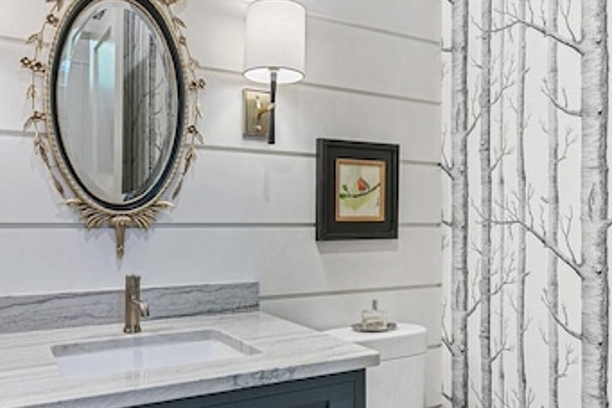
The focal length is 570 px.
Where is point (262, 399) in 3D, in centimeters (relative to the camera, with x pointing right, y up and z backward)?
(-9, -41, -119)

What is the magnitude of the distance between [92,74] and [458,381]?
1.73 meters

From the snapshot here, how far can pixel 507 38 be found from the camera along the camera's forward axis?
2.12 meters

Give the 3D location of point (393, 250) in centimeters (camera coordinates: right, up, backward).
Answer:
(33, -18, -221)

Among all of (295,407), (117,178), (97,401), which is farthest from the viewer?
(117,178)

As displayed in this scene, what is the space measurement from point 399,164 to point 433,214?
0.26 meters

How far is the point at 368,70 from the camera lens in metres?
2.15

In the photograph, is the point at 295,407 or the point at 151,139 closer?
the point at 295,407

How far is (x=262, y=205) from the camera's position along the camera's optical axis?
6.15 feet

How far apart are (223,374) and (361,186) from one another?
1.12 metres

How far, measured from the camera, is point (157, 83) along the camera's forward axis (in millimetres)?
1675

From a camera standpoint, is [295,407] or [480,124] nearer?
[295,407]

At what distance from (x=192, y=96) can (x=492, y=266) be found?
124 centimetres

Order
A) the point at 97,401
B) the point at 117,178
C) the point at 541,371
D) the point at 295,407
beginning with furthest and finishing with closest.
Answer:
the point at 541,371
the point at 117,178
the point at 295,407
the point at 97,401

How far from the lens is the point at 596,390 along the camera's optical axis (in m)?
1.80

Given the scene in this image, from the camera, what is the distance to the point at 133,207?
5.26ft

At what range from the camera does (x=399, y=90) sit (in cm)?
224

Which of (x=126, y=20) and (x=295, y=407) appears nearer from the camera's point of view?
(x=295, y=407)

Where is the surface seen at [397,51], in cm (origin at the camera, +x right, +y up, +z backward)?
(34, 58, -224)

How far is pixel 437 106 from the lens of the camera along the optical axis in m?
2.36

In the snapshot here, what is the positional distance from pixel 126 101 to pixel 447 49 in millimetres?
1336

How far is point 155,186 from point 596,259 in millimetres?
1354

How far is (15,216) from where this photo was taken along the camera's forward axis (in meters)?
1.43
